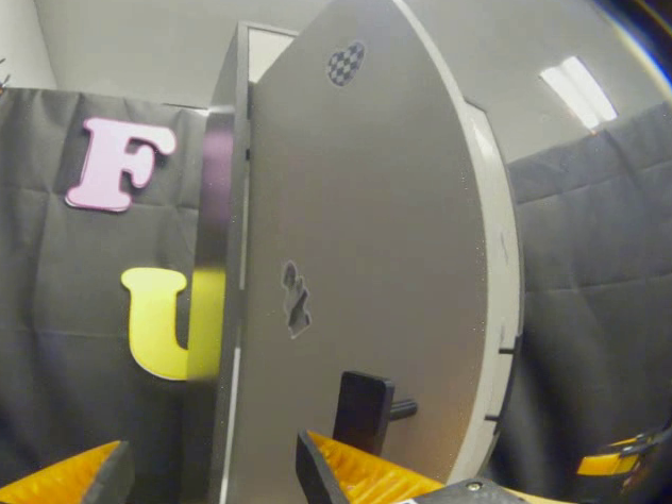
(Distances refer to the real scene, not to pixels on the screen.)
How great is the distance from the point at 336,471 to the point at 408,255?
127mm

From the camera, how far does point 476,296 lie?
0.474 feet

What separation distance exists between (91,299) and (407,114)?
804mm

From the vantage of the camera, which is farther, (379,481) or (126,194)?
(126,194)

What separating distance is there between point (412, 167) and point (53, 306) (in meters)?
0.82

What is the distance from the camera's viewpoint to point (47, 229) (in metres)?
0.62

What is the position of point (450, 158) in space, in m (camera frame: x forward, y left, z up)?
(0.163, -0.062, 0.052)

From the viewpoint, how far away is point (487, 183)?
0.15 metres

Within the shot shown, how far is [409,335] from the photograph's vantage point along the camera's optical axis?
0.18 metres

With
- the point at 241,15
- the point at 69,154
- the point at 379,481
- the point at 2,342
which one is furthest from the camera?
the point at 241,15

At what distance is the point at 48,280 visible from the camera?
59.1 cm

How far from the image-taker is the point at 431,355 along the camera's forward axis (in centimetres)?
16.1

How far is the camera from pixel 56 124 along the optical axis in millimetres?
697

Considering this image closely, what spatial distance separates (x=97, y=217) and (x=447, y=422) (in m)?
0.90

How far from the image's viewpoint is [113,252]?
715 mm

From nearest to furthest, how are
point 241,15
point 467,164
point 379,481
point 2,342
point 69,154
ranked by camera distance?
1. point 379,481
2. point 467,164
3. point 2,342
4. point 69,154
5. point 241,15

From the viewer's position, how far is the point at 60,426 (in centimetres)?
50.3

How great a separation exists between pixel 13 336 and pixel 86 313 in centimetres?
20.7

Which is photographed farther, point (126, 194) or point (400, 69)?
point (126, 194)

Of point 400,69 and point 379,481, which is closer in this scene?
point 379,481

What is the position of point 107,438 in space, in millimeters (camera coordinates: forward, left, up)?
(569, 505, -530)

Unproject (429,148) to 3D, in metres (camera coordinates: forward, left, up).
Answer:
(0.177, -0.056, 0.063)

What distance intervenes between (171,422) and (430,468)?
787 millimetres
